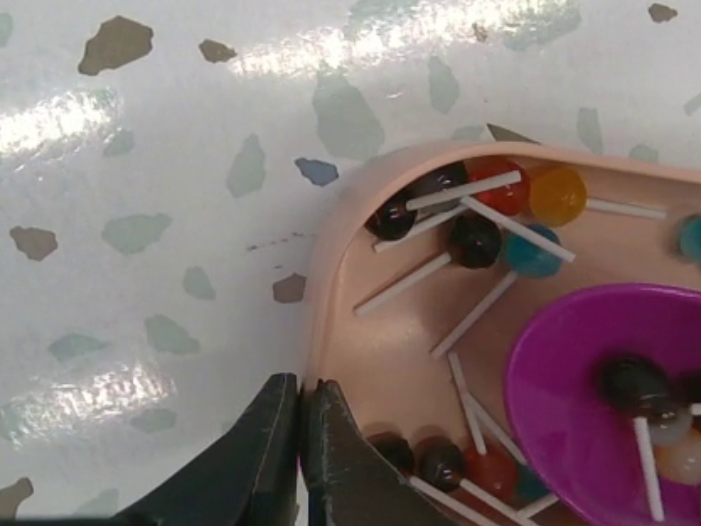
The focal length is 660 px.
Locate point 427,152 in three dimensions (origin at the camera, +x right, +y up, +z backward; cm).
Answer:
(1.9, 2.7, -16.1)

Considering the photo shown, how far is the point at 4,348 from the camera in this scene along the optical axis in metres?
0.17

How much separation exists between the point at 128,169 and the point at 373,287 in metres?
0.07

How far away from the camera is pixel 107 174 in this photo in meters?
0.16

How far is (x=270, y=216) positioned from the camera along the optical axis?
17.1cm

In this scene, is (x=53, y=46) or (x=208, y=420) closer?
(x=53, y=46)

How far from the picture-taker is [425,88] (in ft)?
0.56

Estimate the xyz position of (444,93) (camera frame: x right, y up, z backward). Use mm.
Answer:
(24, 44, -171)

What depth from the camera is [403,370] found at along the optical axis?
0.18m

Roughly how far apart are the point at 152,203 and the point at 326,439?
0.295ft

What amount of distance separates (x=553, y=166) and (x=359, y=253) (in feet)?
0.18

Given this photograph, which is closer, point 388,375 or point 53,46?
point 53,46

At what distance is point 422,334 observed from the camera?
0.18m

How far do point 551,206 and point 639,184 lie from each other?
34 millimetres

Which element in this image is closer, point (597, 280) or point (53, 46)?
point (53, 46)

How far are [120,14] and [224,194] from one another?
0.05 metres

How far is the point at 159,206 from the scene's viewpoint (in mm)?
166

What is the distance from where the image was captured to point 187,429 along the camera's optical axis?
7.06 inches

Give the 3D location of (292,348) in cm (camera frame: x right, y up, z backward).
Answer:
(-1.6, -2.3, -17.9)

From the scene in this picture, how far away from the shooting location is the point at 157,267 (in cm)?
16.9

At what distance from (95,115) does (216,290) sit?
0.172 ft
